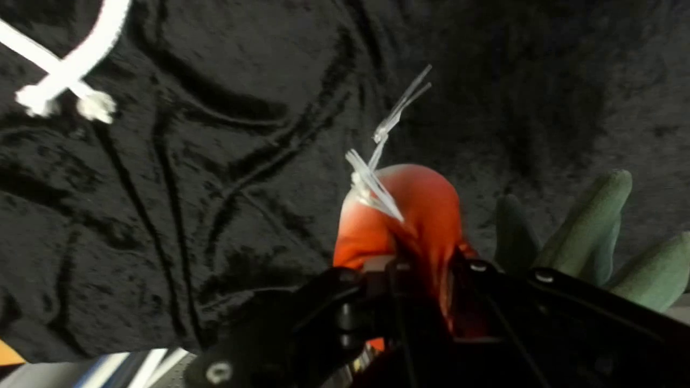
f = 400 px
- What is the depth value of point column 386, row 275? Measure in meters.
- Approx. 0.123 m.
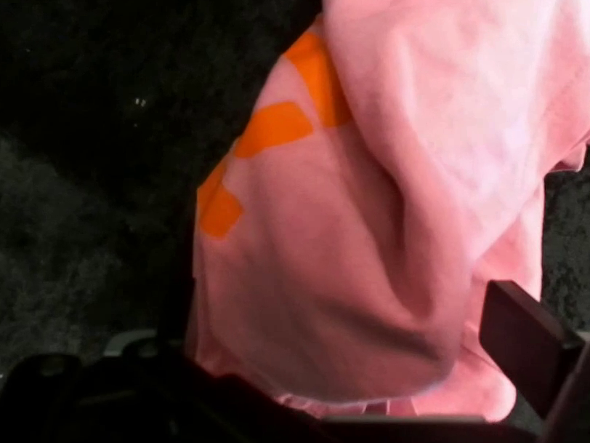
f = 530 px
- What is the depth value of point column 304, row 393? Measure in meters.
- Approx. 0.161 m.
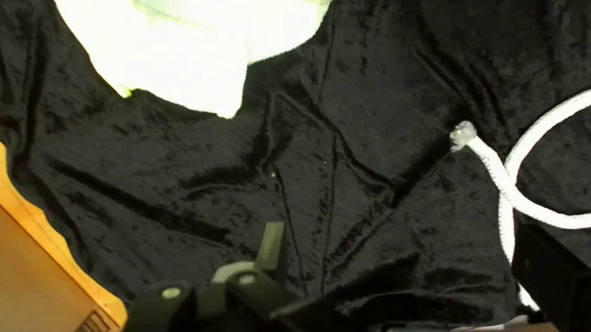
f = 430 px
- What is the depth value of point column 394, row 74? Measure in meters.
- Approx. 0.390 m.
